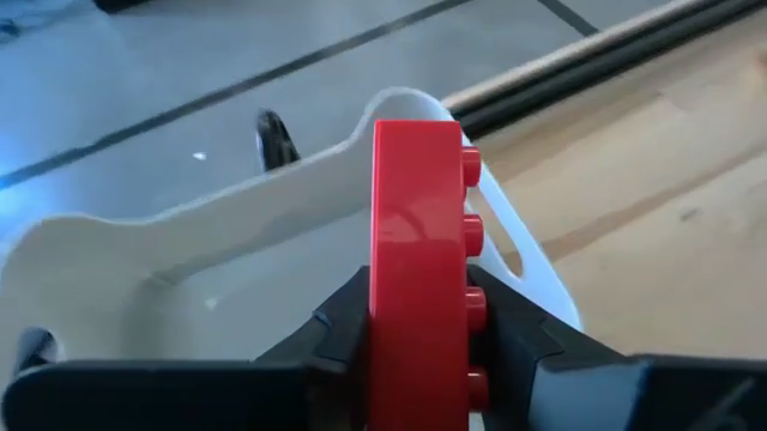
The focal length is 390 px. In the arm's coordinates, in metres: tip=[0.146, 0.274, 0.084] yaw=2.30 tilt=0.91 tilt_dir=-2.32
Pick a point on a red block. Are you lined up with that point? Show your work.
Red block: at (414, 216)
Where the gripper would land if lowered vertically: (422, 286)
Error right in the image ≈ 0.000 m
Error up in the image ≈ 0.001 m
Image right, in the arm's axes = (cos(yaw), sin(yaw)) = (cos(2.30), sin(2.30)) = (-0.666, 0.746)
Image up, in the arm's axes = (-sin(yaw), cos(yaw)) = (-0.746, -0.666)
Move = error right × image right + error up × image up = 0.000 × (-0.666, 0.746) + 0.001 × (-0.746, -0.666) = (-0.001, -0.001) m
Target = tip + move = (0.146, 0.274) + (-0.001, -0.001) = (0.145, 0.273) m
Length of the move = √((-0.001)² + (-0.001)²) = 0.001 m
Lined up (within 0.02 m)? 0.001 < 0.02, so yes
